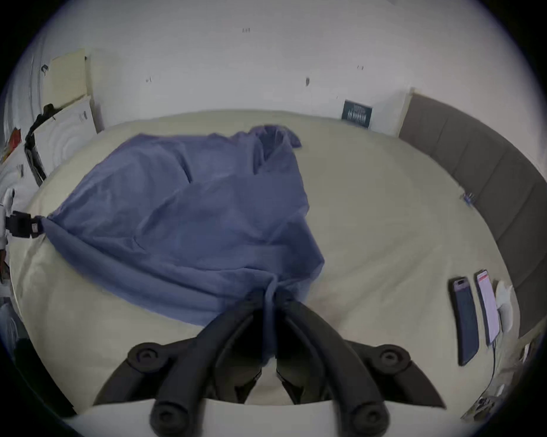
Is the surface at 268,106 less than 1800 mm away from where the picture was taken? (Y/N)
Y
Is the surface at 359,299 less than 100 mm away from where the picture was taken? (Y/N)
N
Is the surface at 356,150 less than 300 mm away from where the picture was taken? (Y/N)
N
